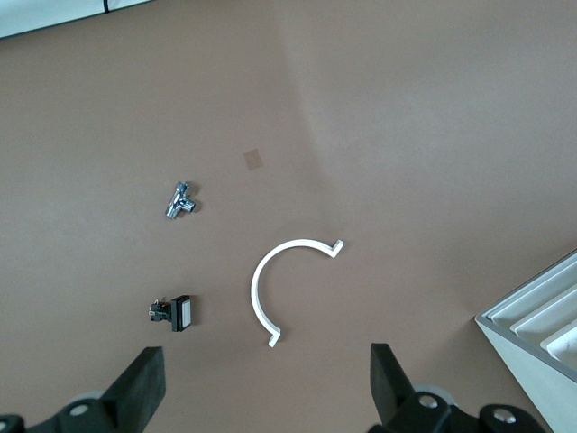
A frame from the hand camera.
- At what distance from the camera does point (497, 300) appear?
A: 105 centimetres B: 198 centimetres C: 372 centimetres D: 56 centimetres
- D
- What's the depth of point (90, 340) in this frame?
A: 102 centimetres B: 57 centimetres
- B
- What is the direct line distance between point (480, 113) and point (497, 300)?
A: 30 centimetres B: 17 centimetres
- A
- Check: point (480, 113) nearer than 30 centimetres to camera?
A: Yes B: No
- B
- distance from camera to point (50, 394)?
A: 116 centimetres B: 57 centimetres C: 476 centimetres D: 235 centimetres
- B
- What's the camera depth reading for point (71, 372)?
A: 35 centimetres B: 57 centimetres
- B
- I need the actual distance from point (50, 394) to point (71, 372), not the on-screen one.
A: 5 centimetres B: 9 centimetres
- A
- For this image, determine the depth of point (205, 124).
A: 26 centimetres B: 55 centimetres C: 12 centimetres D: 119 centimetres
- B
